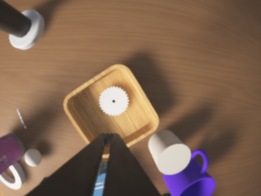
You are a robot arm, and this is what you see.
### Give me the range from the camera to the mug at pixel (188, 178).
20.8 cm

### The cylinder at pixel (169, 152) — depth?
19.8 cm

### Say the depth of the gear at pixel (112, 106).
24.0 cm

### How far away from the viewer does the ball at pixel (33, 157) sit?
21.8 cm

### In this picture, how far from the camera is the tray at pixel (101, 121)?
25.2 cm

